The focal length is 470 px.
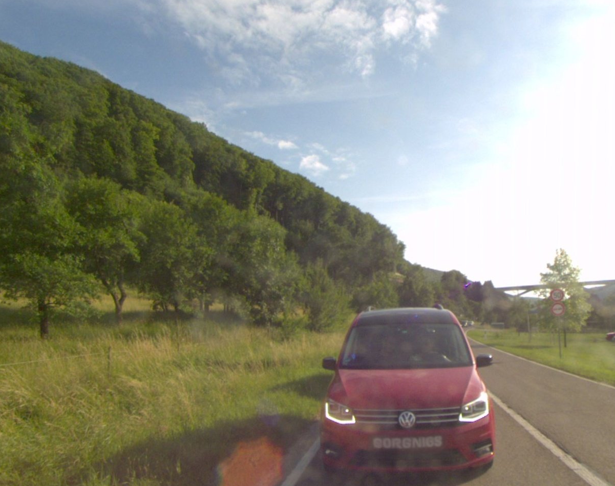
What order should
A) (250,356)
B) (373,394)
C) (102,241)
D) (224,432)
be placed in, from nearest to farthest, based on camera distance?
(373,394) → (224,432) → (250,356) → (102,241)

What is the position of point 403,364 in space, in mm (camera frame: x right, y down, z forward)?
(1430, 1776, 6609)

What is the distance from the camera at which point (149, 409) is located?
9.01m

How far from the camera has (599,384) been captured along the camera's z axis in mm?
10594

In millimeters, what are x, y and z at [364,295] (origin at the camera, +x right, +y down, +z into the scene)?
(7791, 6866, 61431)

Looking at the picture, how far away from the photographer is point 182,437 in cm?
739

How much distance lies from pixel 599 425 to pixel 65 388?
383 inches

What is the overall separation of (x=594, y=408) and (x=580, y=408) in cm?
26

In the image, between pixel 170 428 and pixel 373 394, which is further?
pixel 170 428

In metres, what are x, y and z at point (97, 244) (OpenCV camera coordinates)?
(-8.38, 0.24, 21.57)

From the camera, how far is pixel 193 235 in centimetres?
2859

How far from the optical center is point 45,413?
9.03 metres

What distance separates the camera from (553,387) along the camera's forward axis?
411 inches

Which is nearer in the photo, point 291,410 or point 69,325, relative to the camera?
point 291,410

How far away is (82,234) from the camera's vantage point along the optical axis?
20205 mm

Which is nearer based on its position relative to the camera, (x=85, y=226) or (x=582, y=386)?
(x=582, y=386)

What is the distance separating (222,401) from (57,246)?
13.4 metres

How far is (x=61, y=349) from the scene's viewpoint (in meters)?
17.4

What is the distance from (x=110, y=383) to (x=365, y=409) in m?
8.74

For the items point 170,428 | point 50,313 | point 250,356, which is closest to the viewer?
point 170,428

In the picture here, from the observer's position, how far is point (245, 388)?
1046 cm

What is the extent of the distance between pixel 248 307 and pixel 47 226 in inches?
365

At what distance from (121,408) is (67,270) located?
12.1m
